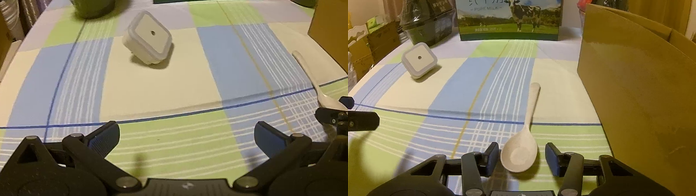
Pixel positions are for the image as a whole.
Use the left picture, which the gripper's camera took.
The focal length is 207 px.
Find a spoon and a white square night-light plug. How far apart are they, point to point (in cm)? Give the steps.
Spoon: pixel (313, 79), depth ≈ 26.9 cm
White square night-light plug: pixel (149, 42), depth ≈ 26.1 cm
Offset across the image ≈ 24.4 cm
Depth offset = 26.9 − 26.1 = 0.8 cm
Distance = √(offset across the image² + depth offset²) = √(24.4² + 0.8²) = 24.4 cm
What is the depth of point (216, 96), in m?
0.250
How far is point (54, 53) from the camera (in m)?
0.297
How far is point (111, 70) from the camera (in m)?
0.276
